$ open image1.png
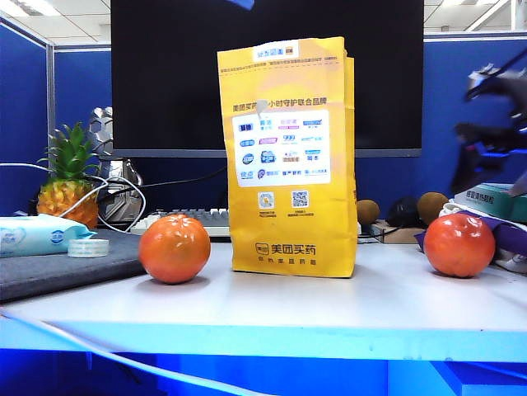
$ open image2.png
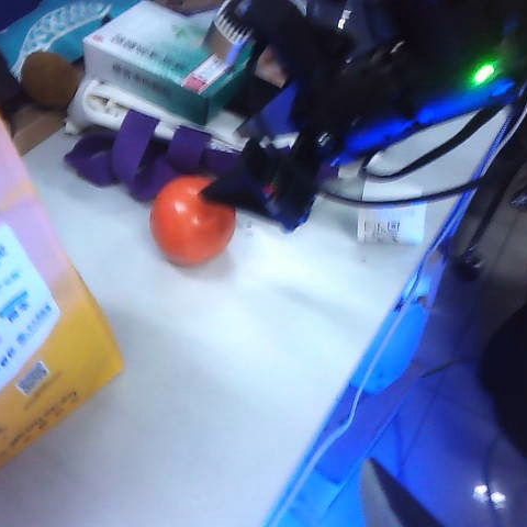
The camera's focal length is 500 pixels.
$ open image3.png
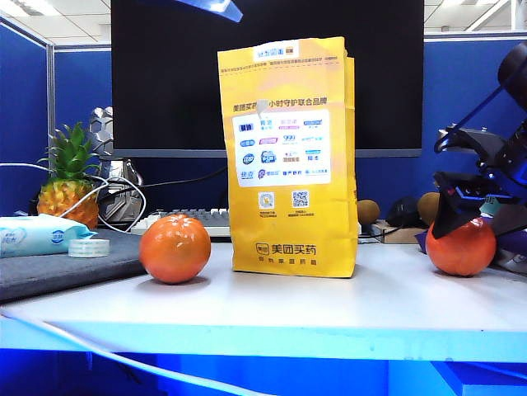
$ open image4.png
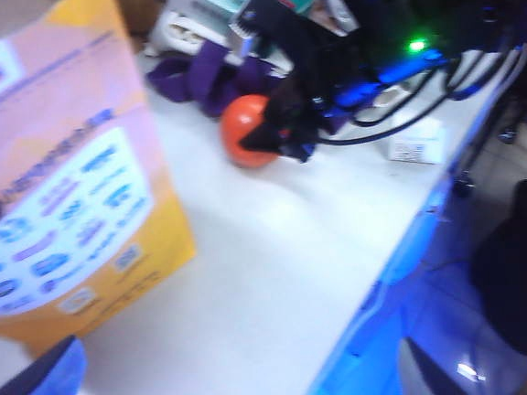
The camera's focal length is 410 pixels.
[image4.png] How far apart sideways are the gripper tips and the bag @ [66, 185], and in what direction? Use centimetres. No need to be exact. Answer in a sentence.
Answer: For the fingers to line up with the bag @ [66, 185], the hand should shift 10 centimeters to the left.
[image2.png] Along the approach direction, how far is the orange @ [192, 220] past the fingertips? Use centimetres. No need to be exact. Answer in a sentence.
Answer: The fingertips would draw even with the orange @ [192, 220] after a forward move of 32 centimeters.
